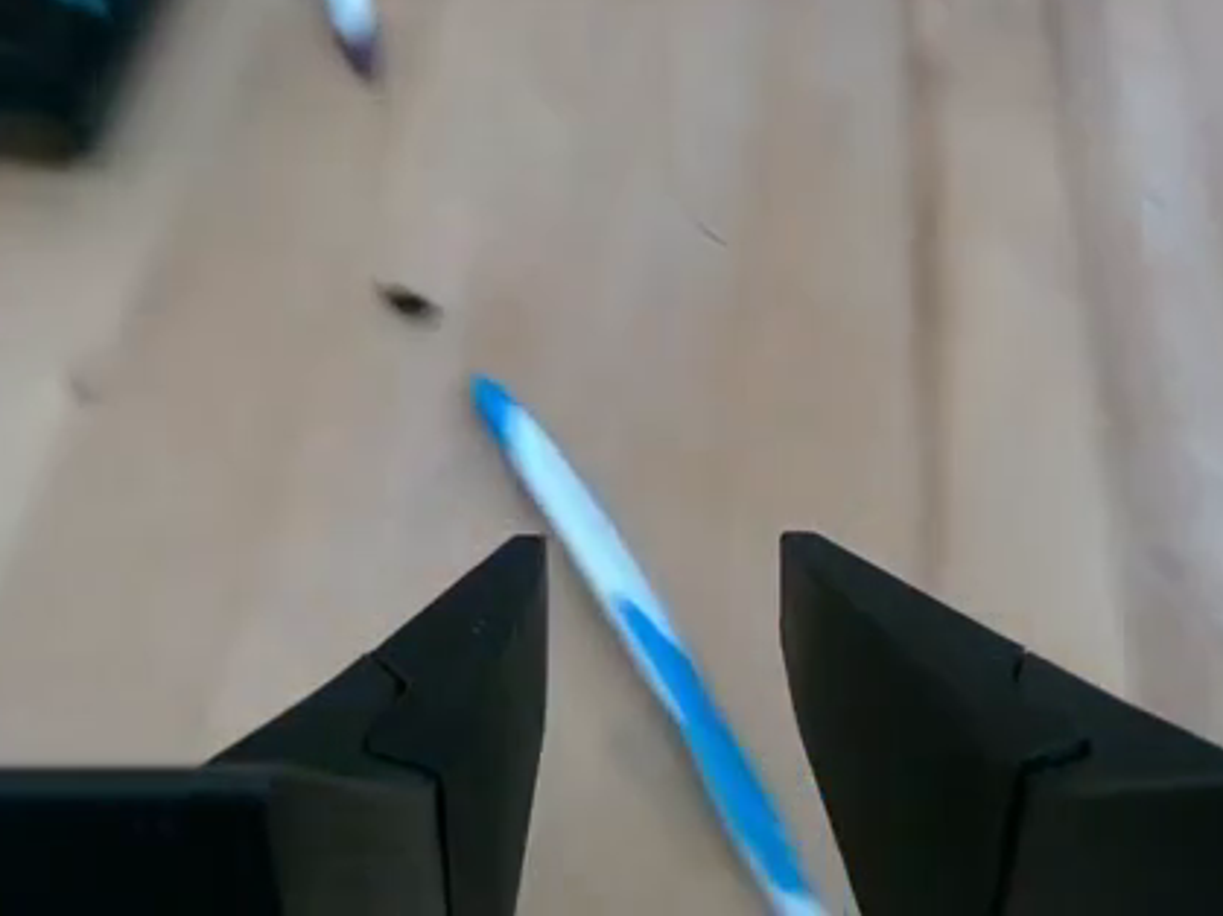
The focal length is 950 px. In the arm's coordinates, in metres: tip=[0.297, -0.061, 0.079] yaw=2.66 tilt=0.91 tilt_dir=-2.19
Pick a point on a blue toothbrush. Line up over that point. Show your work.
Blue toothbrush: pixel (599, 552)
Spot straight below the gripper: (549, 731)
Gap right in the picture ≈ 0.009 m
Gap up in the picture ≈ 0.033 m
Picture right, in the arm's axes = (cos(yaw), sin(yaw)) = (cos(2.66), sin(2.66)) = (-0.886, 0.463)
Picture up, in the arm's axes = (-sin(yaw), cos(yaw)) = (-0.463, -0.886)
Move = gap right * picture right + gap up * picture up = 0.009 * (-0.886, 0.463) + 0.033 * (-0.463, -0.886) = (-0.023, -0.025) m
Target = tip + move = (0.297, -0.061) + (-0.023, -0.025) = (0.274, -0.086) m
Length of the move = sqrt((-0.023)^2 + (-0.025)^2) = 0.034 m
Lined up before the move (within 0.02 m)? 0.034 >= 0.02, so no
